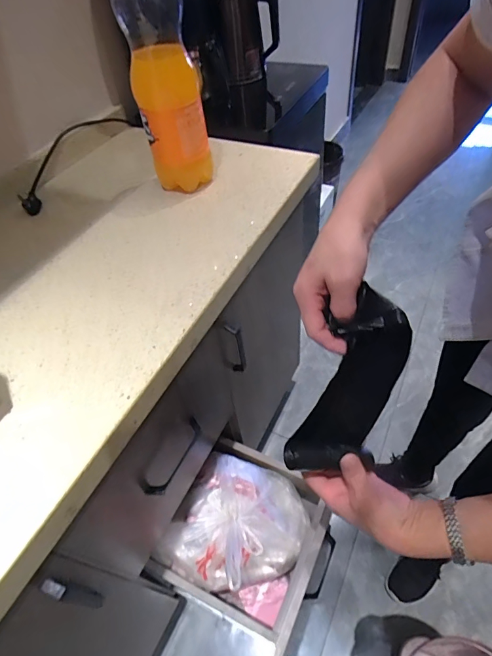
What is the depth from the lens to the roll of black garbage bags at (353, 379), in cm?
37.9
